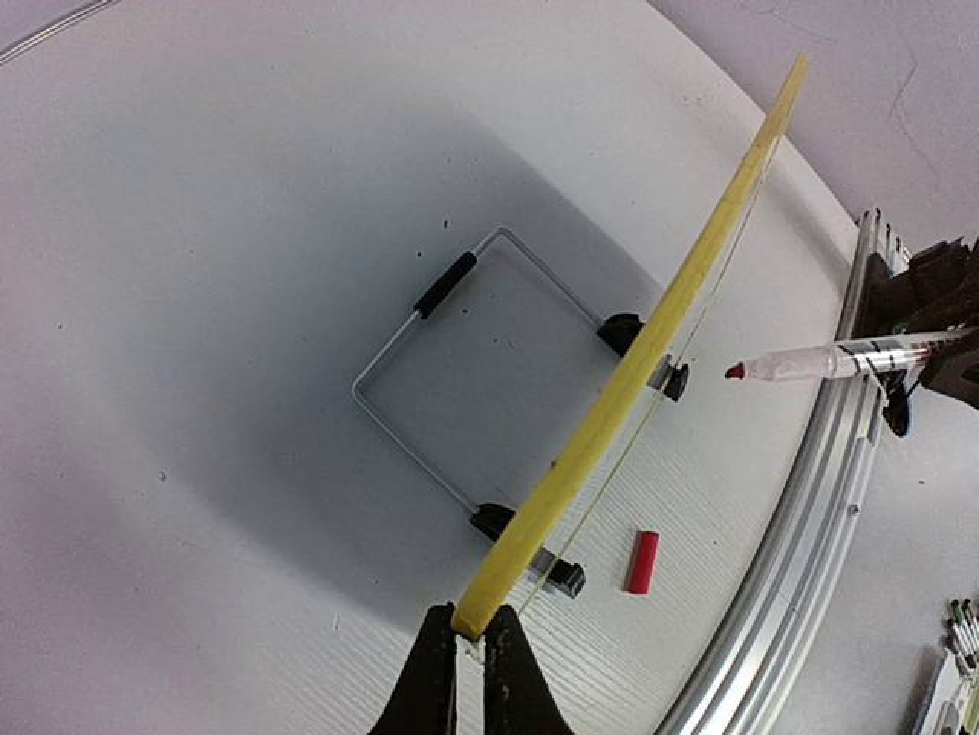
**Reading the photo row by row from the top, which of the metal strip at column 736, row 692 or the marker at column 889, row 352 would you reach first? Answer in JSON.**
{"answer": "the marker"}

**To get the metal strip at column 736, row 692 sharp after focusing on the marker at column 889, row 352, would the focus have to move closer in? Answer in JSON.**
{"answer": "no"}

